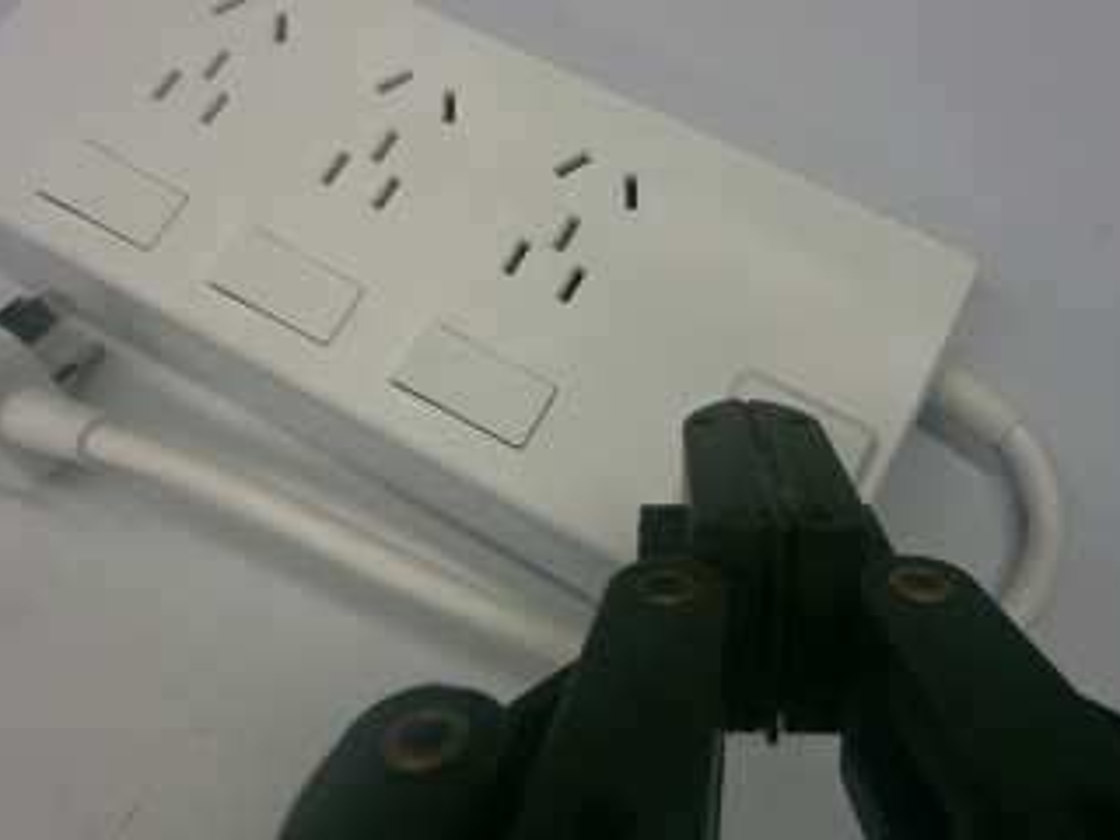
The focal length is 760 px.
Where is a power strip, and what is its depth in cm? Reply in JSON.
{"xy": [505, 264], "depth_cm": 15.0}
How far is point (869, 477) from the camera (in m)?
0.138
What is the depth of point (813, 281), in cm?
14.8
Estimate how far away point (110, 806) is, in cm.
14.8
